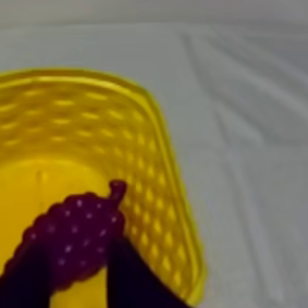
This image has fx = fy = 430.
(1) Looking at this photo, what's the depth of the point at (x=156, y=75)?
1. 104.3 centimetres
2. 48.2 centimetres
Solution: 2
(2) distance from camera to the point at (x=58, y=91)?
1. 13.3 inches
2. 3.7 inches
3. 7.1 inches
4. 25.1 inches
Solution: 1
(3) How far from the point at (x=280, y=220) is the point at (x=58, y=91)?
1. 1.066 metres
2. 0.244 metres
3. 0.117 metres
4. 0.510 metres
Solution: 2
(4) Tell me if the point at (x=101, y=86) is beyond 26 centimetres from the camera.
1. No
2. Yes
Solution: 2
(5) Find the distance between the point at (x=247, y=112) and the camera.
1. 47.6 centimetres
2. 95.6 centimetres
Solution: 1
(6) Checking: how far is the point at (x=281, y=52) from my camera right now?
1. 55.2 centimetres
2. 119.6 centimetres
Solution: 1
